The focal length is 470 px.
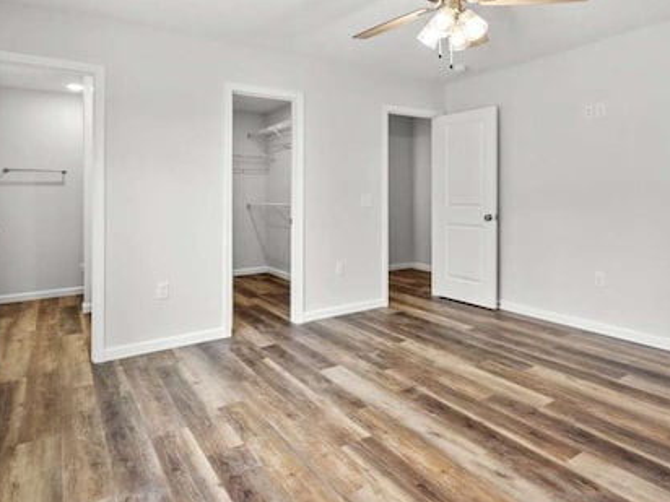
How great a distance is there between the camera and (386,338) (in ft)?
12.6

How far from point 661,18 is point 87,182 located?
5.05m

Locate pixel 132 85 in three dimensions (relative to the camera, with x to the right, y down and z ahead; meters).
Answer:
(-1.46, -1.19, 3.49)

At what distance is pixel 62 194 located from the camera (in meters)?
5.67

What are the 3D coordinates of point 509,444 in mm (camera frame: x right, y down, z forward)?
(821, 909, 2157)

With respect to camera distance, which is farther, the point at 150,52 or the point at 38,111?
the point at 38,111

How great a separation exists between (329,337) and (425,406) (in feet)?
4.74

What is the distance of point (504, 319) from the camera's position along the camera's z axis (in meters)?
4.40

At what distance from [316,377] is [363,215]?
6.96 feet

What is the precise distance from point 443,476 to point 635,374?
1.87 metres

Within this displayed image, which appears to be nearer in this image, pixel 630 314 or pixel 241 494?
pixel 241 494

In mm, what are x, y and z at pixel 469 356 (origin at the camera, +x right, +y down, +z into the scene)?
(974, 769, 3366)

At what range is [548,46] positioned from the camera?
3.94 metres

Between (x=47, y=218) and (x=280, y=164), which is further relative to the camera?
(x=280, y=164)

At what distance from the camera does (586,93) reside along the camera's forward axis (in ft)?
13.0

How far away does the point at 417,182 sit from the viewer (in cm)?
785

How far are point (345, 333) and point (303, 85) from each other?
88.0 inches

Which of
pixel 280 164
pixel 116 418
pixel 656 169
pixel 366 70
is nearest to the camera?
pixel 116 418

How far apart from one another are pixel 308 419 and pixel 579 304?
287cm

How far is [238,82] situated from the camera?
395 cm

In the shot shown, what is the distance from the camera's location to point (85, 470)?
200 centimetres

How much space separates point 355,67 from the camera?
15.0 feet

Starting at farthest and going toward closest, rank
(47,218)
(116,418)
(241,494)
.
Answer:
(47,218) > (116,418) > (241,494)
